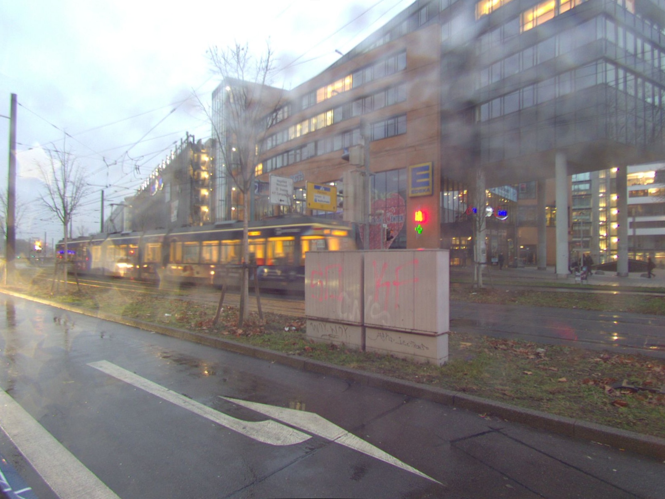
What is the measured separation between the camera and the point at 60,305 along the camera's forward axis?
38.8ft

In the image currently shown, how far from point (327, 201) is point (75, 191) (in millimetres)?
20628

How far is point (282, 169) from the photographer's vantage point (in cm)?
5632

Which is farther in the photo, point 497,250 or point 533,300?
point 497,250

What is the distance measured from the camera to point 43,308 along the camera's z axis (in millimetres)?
11666

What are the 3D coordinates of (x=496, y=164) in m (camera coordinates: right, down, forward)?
(14.80, -7.48, 38.21)

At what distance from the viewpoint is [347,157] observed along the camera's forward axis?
944 centimetres

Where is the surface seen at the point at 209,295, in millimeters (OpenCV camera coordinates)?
(-5513, 1997, 18371)

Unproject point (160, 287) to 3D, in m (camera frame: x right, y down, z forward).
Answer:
(-10.00, 2.18, 23.78)

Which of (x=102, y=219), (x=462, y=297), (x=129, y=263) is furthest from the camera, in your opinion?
(x=102, y=219)

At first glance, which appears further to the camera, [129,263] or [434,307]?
[129,263]

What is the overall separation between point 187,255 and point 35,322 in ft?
43.6

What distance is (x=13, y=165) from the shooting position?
20.7 meters

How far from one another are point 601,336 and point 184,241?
19887mm

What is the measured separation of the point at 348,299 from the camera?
6.17 meters

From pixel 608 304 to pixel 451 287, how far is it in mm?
12774

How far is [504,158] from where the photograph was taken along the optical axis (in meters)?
36.7

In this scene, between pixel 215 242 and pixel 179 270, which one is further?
pixel 179 270

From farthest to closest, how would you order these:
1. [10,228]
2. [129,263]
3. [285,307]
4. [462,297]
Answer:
[129,263], [10,228], [285,307], [462,297]

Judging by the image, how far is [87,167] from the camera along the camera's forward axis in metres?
16.7

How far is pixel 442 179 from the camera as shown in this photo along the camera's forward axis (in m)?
43.4

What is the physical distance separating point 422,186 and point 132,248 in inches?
1017

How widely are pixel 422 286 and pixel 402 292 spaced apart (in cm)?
30
